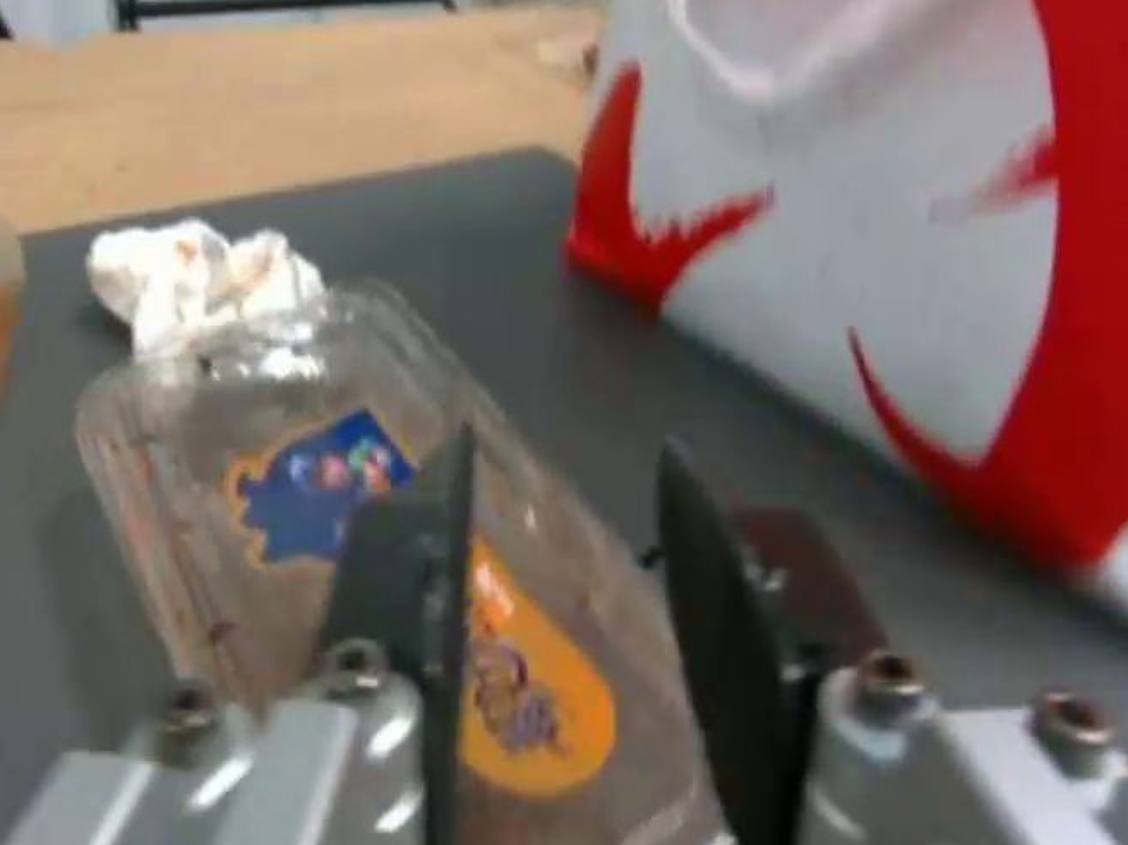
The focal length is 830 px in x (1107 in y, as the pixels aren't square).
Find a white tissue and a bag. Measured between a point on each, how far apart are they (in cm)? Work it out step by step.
White tissue: pixel (177, 283), depth ≈ 30.1 cm
Bag: pixel (960, 155), depth ≈ 24.6 cm
Gap across the image ≈ 25.5 cm
Depth gap = 30.1 - 24.6 = 5.5 cm
Total distance = √(gap across the image² + depth gap²) = √(25.5² + 5.5²) = 26.1 cm
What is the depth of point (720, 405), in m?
0.354
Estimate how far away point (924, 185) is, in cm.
25.8
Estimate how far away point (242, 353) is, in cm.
28.5
